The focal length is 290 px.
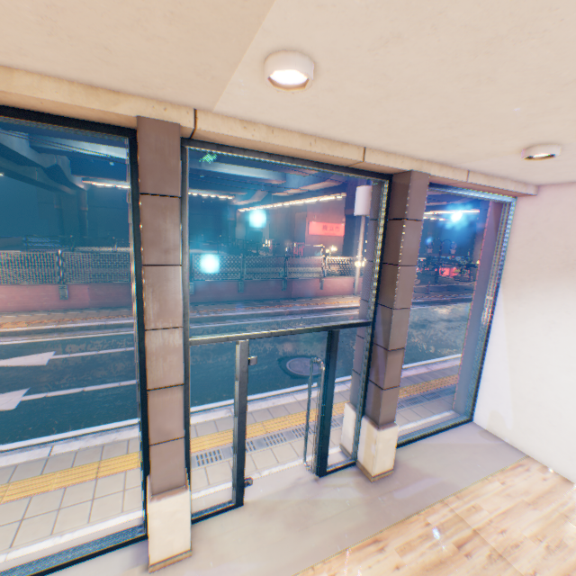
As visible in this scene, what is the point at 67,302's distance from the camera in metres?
11.1

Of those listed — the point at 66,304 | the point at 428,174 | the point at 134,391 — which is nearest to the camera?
the point at 428,174

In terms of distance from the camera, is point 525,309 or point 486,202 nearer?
point 525,309

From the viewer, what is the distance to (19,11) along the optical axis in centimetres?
135

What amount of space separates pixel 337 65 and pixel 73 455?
5783 millimetres

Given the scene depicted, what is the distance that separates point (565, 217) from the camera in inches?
170

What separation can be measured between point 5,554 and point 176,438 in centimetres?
226

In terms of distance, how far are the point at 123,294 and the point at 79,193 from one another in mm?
33679

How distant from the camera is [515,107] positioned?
2.02 m

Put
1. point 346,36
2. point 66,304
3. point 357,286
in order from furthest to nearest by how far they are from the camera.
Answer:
point 357,286, point 66,304, point 346,36

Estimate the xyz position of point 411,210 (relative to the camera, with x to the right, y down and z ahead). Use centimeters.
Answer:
(151, -95, 352)

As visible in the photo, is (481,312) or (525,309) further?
(481,312)

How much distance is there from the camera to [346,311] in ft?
46.1

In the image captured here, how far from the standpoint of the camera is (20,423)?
5211 mm

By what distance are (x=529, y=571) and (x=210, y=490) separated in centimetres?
375

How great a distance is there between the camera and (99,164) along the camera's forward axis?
93.7 feet

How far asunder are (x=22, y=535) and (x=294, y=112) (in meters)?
5.18

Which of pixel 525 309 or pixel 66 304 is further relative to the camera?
pixel 66 304

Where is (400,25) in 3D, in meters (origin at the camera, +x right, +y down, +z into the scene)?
(0.51, -1.19, 1.30)

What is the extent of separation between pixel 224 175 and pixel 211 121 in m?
23.5

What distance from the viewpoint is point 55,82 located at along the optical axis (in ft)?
6.46

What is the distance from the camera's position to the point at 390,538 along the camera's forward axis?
3383 millimetres

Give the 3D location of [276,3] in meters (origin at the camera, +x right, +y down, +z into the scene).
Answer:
(-0.05, -1.20, 1.21)
